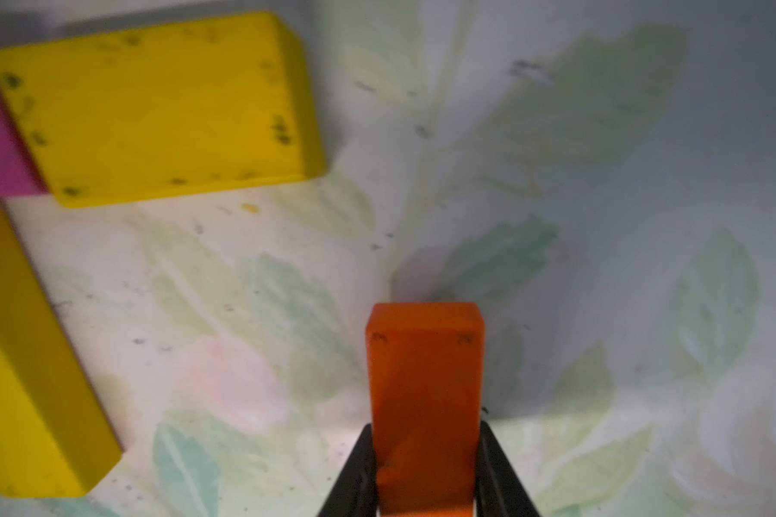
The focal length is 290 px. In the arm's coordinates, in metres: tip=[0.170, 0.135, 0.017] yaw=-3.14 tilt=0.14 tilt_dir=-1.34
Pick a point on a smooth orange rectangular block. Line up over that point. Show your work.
Smooth orange rectangular block: at (426, 372)
Where the gripper would land: (417, 431)
Gap right in the picture ≈ 0.003 m
Gap up in the picture ≈ 0.033 m
Picture right, in the arm's axes = (cos(yaw), sin(yaw)) = (cos(-3.14), sin(-3.14)) = (-1.000, -0.002)
Picture up, in the arm's axes = (-sin(yaw), cos(yaw)) = (0.002, -1.000)
Move = gap right × picture right + gap up × picture up = 0.003 × (-1.000, -0.002) + 0.033 × (0.002, -1.000) = (-0.003, -0.033) m
Target = tip + move = (0.170, 0.135) + (-0.003, -0.033) = (0.167, 0.102) m
Distance to move = √((-0.003)² + (-0.033)²) = 0.033 m
Lined up already (within 0.02 m)? 0.033 ≥ 0.02, so no
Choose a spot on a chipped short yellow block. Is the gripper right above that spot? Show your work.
Chipped short yellow block: at (157, 107)
Where the gripper would land: (417, 431)
Gap right in the picture ≈ -0.054 m
Gap up in the picture ≈ 0.088 m
Picture right, in the arm's axes = (cos(yaw), sin(yaw)) = (cos(-3.14), sin(-3.14)) = (-1.000, -0.002)
Picture up, in the arm's axes = (-sin(yaw), cos(yaw)) = (0.002, -1.000)
Move = gap right × picture right + gap up × picture up = -0.054 × (-1.000, -0.002) + 0.088 × (0.002, -1.000) = (0.054, -0.088) m
Target = tip + move = (0.170, 0.135) + (0.054, -0.088) = (0.224, 0.047) m
Distance to move = √(0.054² + (-0.088)²) = 0.103 m
Lined up (within 0.02 m)? 0.103 ≥ 0.02, so no
